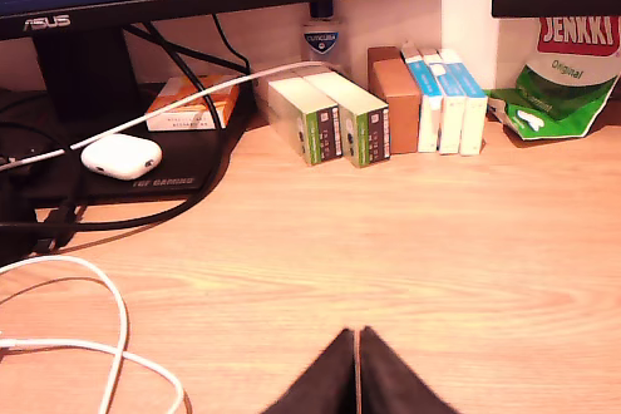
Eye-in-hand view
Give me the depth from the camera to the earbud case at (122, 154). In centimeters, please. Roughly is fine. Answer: 46 centimeters.
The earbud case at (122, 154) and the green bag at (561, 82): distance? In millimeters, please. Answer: 399 millimeters.
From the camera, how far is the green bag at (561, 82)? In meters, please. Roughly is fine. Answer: 0.54 meters.
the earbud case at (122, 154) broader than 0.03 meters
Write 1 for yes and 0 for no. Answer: 1
